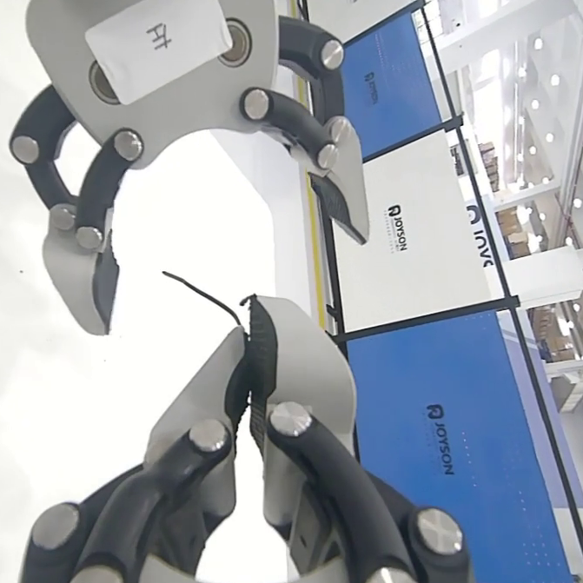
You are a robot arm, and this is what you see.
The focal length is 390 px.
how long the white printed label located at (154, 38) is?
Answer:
Maybe 0.039 m.
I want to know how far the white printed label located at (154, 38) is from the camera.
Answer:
That's 0.114 m.
